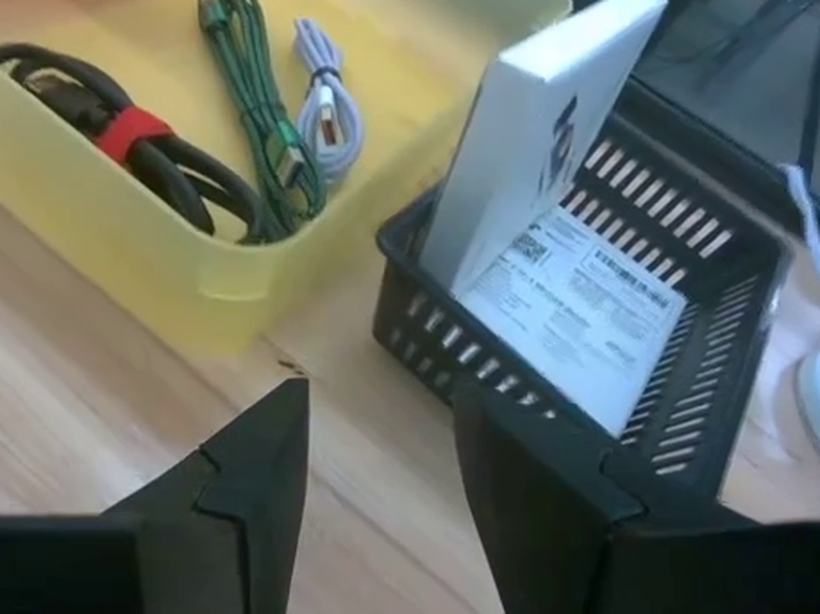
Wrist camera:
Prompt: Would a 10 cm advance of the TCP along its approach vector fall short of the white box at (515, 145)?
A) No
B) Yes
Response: A

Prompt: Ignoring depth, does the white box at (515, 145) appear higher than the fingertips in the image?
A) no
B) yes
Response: B

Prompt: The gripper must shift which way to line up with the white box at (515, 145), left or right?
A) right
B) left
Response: A

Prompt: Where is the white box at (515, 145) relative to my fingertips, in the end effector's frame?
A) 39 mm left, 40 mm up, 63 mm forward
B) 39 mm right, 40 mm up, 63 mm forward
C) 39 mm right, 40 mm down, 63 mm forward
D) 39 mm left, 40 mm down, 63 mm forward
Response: B

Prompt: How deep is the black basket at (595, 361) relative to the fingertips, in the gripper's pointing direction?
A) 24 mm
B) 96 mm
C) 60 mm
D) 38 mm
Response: B

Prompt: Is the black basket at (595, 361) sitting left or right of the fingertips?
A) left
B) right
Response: B

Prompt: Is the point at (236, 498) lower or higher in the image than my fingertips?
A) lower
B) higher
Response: A

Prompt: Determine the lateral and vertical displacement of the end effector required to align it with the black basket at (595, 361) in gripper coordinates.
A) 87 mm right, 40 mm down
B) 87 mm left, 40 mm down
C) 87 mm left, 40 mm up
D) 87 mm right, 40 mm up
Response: A

